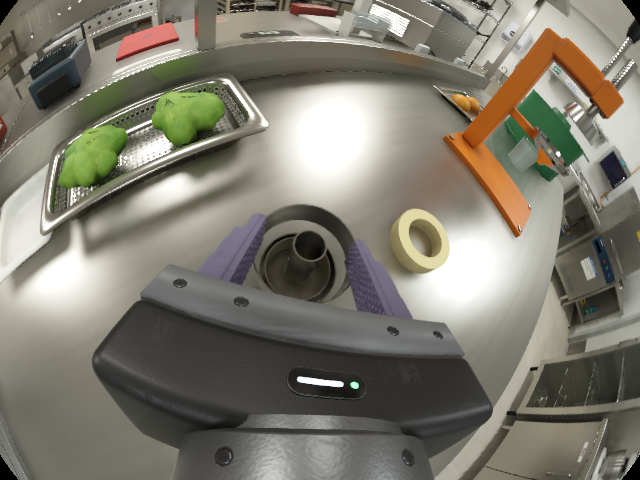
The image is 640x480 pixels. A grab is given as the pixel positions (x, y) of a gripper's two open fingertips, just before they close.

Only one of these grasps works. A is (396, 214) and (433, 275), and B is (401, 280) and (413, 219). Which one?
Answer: A

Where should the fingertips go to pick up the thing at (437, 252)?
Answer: [[398, 214], [437, 272]]

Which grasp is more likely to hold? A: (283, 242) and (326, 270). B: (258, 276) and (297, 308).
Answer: A

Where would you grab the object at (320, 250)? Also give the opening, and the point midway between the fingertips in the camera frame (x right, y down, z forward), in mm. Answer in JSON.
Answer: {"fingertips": [[277, 246], [328, 272]], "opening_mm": 47, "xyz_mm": [-14, 16, 188]}

